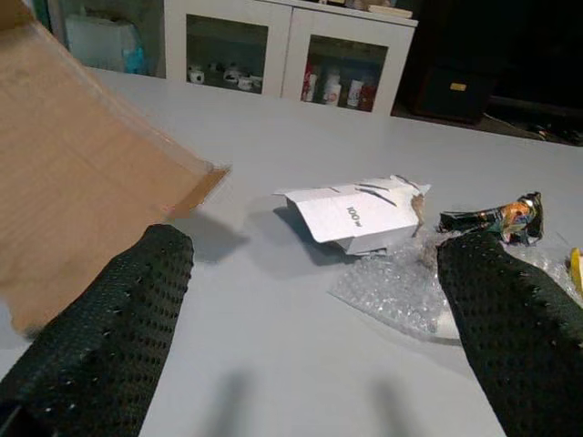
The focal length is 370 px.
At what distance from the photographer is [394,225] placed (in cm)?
29.8

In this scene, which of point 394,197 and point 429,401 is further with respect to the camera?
point 394,197

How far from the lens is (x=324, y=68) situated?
1168 millimetres

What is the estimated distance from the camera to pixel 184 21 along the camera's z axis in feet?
3.525

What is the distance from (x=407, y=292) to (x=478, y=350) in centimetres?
18.5

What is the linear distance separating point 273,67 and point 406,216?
0.946 meters

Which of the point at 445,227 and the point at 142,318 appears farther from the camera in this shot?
the point at 445,227

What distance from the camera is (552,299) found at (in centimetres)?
6.8

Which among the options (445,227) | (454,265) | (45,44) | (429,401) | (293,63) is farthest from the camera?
(293,63)

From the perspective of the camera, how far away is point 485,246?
8.8cm

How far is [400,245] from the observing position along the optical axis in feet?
0.986

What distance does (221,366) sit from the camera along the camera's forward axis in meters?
0.208

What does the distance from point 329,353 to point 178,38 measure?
111.2 centimetres

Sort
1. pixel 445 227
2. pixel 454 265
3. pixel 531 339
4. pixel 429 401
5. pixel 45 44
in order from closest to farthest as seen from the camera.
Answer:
pixel 531 339, pixel 454 265, pixel 429 401, pixel 45 44, pixel 445 227

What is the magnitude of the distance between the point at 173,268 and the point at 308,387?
0.149 meters

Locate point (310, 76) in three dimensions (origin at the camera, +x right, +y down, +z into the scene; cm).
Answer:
(7.0, -43.3, 116.9)

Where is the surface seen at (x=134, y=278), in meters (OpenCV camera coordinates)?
(-0.030, 0.012, 0.072)

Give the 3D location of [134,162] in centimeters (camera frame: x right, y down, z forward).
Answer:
(-11.5, -3.9, 28.1)

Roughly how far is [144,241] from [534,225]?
0.394 m

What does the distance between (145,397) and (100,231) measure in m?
0.211

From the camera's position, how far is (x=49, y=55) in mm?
285

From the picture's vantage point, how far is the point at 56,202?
25.7cm

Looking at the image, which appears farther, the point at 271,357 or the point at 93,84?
the point at 93,84
